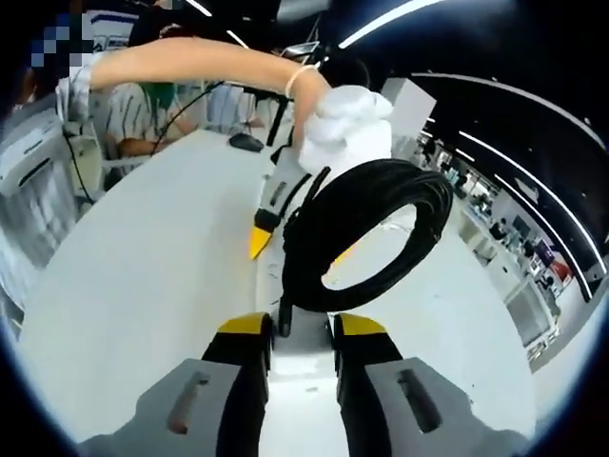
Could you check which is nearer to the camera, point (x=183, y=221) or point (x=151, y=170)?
point (x=183, y=221)
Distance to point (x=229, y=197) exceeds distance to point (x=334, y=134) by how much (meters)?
approximately 0.193 m
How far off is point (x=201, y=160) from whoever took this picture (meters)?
approximately 0.376 m
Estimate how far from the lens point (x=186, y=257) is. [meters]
approximately 0.200 m
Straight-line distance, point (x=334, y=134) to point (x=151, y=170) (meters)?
approximately 0.344 m
